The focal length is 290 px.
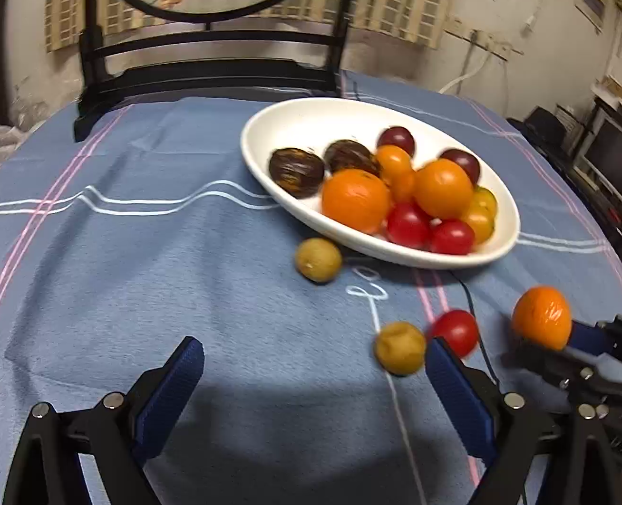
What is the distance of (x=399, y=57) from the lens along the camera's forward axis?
890 mm

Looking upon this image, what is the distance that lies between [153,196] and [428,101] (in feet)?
1.76

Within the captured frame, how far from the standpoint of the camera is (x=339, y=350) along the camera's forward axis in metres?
0.15

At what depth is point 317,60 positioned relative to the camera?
89.6cm

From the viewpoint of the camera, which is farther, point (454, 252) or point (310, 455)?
point (454, 252)

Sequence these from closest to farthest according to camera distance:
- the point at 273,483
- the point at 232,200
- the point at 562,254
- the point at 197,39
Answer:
the point at 273,483
the point at 232,200
the point at 562,254
the point at 197,39

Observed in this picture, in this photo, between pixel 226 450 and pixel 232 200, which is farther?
pixel 232 200

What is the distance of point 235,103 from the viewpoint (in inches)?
13.68

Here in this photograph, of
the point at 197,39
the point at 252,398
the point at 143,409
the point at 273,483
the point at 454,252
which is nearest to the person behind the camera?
the point at 143,409

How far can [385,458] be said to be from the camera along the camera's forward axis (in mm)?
109

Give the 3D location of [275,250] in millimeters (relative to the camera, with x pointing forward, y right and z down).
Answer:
(183, -23, -1)

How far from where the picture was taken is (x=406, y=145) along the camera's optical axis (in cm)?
25.1

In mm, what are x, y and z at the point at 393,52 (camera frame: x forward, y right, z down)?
(877, 303, -752)

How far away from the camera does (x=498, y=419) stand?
2.32 inches

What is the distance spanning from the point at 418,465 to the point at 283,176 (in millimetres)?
194

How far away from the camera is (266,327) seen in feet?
0.49

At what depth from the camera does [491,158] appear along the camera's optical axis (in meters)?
0.37

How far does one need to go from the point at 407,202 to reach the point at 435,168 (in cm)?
3.1

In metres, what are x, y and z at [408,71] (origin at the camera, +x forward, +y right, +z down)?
(0.930, 0.375, -0.706)

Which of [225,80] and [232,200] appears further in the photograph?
[225,80]

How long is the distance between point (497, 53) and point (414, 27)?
18.41 inches

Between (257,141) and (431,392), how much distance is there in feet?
0.72

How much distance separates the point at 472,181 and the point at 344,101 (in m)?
0.19
